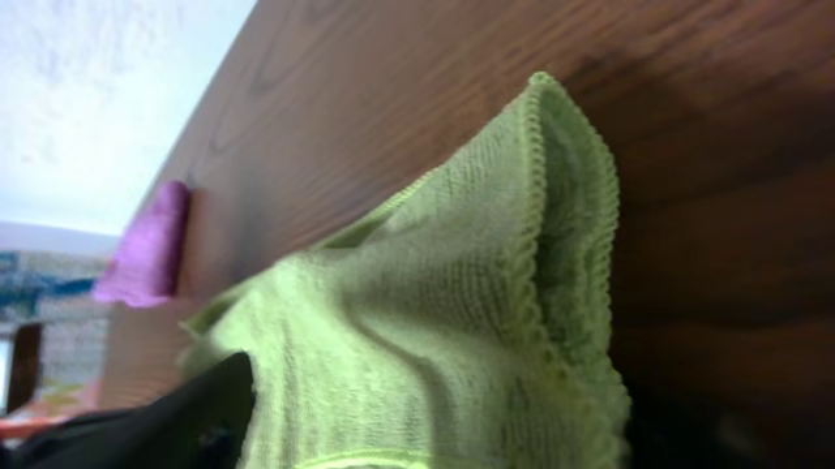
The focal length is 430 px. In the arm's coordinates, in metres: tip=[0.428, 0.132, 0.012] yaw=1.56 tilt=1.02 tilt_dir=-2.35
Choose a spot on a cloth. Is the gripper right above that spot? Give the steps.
Cloth: at (137, 280)
Spot straight below the gripper: (444, 383)
Gap right in the picture ≈ -0.436 m
Gap up in the picture ≈ 0.051 m
Picture right, in the arm's axes = (cos(yaw), sin(yaw)) = (cos(1.56), sin(1.56)) = (0.011, 1.000)
Picture up, in the arm's axes = (-sin(yaw), cos(yaw)) = (-1.000, 0.011)
Move = gap right · picture right + gap up · picture up = -0.436 · (0.011, 1.000) + 0.051 · (-1.000, 0.011) = (-0.056, -0.435) m
Target = tip + move = (0.428, 0.132) + (-0.056, -0.435) = (0.372, -0.303) m
Distance to move = √((-0.056)² + (-0.435)²) = 0.439 m
Lined up (within 0.02 m)? 0.439 ≥ 0.02, so no
